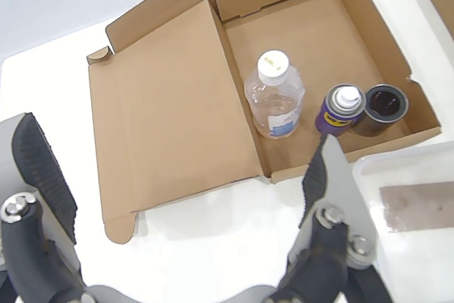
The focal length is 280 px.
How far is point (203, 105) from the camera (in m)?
0.427
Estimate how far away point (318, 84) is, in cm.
43.9
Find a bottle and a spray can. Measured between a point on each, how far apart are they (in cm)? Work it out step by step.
Bottle: at (273, 89), depth ≈ 29.6 cm
Spray can: at (344, 102), depth ≈ 31.9 cm
Gap across the image ≈ 9.0 cm
Depth gap = 31.9 − 29.6 = 2.3 cm
Total distance = √(gap across the image² + depth gap²) = √(9.0² + 2.3²) = 9.3 cm
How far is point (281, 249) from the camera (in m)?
0.390
